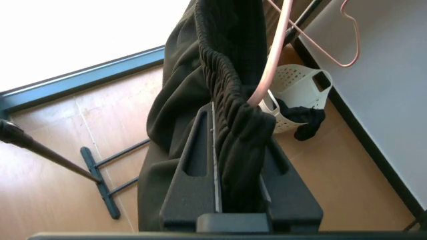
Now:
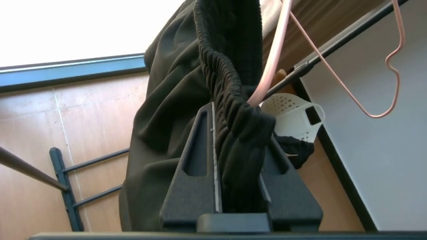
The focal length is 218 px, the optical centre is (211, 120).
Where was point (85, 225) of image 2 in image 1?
[120, 209]
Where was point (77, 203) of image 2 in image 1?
[110, 191]
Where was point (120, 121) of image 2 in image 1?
[136, 115]
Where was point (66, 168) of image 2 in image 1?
[96, 163]
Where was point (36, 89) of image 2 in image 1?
[60, 99]
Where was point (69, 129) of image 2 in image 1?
[93, 129]
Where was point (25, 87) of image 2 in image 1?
[51, 98]
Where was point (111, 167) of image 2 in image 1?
[134, 157]
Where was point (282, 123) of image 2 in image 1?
[290, 95]
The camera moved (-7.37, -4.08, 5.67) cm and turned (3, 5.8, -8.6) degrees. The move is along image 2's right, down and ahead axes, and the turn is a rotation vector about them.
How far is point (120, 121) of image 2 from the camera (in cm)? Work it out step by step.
Same point in image 1: (136, 115)
Lens distortion: small
With the camera's turn undone = (136, 115) rotated by (-3, -5.8, 8.6) degrees = (111, 113)
Shift in x = 111 - 120 = -9 px, too small to triangulate
Depth by eye ≈ 122.7 cm
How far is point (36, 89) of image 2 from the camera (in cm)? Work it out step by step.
Same point in image 1: (60, 99)
Lens distortion: small
With the camera's turn undone = (60, 99) rotated by (-3, -5.8, 8.6) degrees = (31, 84)
Shift in x = 31 - 36 = -5 px, too small to triangulate
Depth by eye ≈ 112.4 cm
